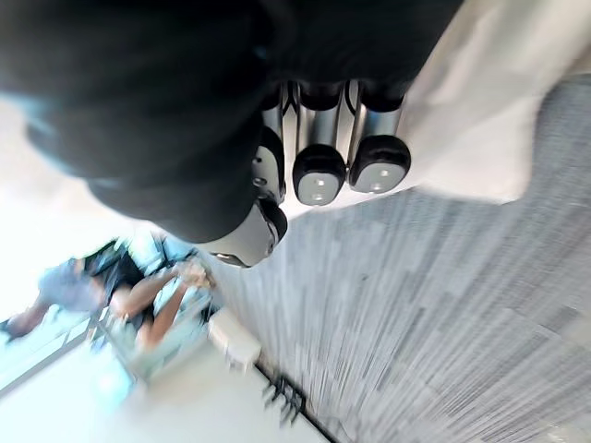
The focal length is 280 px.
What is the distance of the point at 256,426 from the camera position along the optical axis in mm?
2159

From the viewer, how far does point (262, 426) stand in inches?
85.20

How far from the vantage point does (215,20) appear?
5.1 cm

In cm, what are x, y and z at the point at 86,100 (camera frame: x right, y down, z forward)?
(-3.6, -2.3, 4.9)

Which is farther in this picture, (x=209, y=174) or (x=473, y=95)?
(x=473, y=95)

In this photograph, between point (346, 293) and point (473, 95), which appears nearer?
point (473, 95)

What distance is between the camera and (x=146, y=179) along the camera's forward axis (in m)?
0.065

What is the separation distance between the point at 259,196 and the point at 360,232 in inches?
31.59

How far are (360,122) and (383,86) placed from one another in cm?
1.7

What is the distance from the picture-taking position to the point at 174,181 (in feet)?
0.223

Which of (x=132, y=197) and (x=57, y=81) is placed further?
(x=132, y=197)

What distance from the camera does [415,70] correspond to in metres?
0.073

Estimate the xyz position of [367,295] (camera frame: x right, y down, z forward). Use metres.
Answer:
(0.284, 0.228, 1.003)

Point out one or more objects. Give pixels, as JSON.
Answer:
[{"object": "pale cloth", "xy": [480, 120]}, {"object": "person", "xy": [139, 287]}]

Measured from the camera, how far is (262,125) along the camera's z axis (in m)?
0.086

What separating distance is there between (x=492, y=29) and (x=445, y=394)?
1.150m

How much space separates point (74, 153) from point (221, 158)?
0.030m

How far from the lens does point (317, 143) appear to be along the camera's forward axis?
108 millimetres
